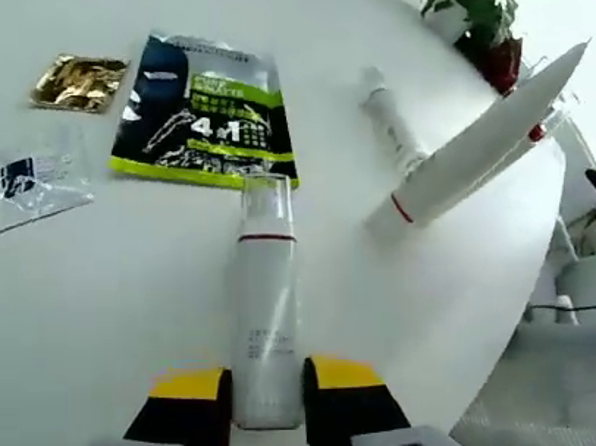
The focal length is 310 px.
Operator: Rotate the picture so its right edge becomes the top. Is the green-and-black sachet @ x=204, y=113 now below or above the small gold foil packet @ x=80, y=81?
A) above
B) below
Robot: A
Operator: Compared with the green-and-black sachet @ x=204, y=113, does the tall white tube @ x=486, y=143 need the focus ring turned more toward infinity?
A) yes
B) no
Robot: B
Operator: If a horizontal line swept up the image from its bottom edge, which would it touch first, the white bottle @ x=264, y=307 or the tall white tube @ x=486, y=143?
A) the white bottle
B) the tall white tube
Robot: A
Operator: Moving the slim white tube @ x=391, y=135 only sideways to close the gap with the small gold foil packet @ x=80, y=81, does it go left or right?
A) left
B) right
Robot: A
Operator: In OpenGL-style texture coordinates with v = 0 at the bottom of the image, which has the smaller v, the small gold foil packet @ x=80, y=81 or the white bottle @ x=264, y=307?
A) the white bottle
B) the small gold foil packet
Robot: A
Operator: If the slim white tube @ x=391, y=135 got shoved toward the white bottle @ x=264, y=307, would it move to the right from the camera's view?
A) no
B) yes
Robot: A
